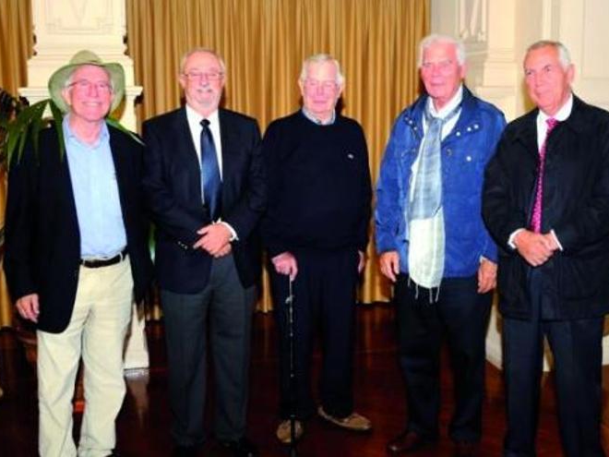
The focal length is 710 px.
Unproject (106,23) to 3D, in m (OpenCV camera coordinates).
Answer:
(-0.96, -1.00, 3.52)

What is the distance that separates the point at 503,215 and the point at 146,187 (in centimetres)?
128

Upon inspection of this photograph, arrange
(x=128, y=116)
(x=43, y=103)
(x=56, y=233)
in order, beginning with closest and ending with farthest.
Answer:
(x=56, y=233), (x=43, y=103), (x=128, y=116)

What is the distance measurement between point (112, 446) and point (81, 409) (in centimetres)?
73

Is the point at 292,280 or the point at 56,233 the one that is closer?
the point at 56,233

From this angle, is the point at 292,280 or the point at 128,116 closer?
the point at 292,280

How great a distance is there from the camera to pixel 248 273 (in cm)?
272

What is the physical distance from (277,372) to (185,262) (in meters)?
1.47

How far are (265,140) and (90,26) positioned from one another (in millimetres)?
1229

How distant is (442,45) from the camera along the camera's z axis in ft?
8.31

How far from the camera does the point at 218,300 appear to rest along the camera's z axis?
2716mm

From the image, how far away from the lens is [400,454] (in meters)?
2.86

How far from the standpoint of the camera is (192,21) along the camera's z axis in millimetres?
4731

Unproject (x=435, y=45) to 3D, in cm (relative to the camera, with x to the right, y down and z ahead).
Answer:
(47, -66, 254)

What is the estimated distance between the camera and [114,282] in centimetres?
257

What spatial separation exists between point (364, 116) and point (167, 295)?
2823mm

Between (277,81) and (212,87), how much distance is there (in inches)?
93.7

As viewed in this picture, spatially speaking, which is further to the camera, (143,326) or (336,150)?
(143,326)

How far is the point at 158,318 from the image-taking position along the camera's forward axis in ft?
16.3

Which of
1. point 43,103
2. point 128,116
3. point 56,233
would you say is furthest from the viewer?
point 128,116

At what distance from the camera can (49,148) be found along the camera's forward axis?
2455 millimetres

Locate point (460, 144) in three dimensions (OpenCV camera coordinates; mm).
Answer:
(569, -305, 2572)

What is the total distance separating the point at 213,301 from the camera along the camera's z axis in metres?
2.73
